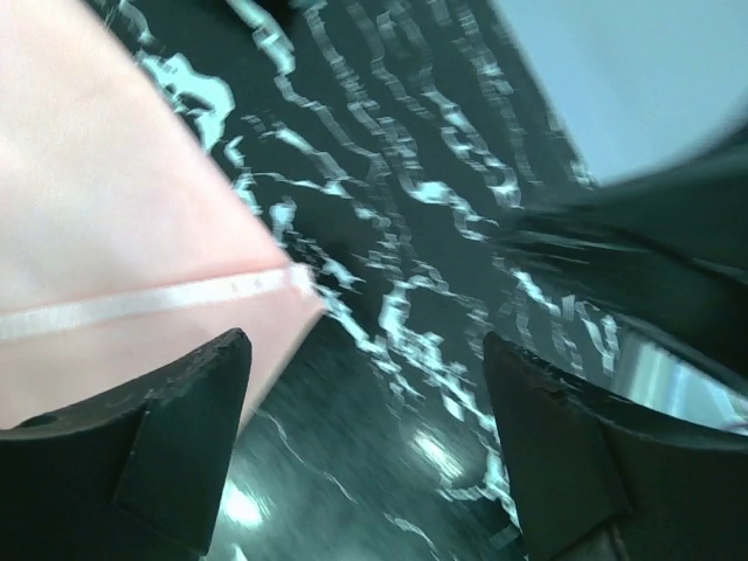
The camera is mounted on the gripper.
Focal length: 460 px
aim check on the pink napkin at column 133, row 256, tolerance 1 in
=> no
How far forward until the jaws are level with the pink napkin at column 133, row 256 in inches? Reply in plain English.
=> The axial distance from the jaws to the pink napkin at column 133, row 256 is 1.1 in.
